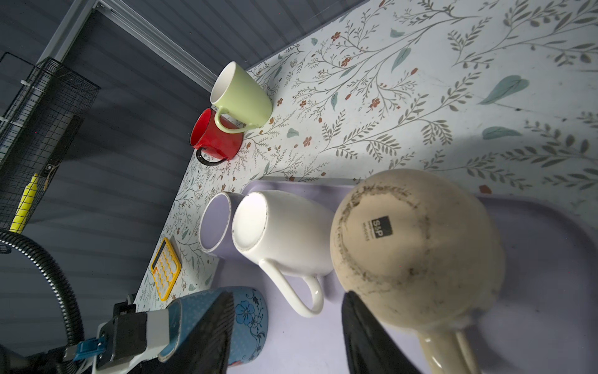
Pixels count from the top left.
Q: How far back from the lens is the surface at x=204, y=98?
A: 78.9 cm.
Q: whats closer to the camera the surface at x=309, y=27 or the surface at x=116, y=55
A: The surface at x=309, y=27.
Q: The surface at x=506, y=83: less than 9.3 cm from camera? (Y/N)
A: N.
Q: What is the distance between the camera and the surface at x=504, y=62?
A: 18.7 cm.
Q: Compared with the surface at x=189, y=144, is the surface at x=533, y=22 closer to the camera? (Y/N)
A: Y.
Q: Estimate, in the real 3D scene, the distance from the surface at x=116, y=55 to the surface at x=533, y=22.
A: 86.2 cm.
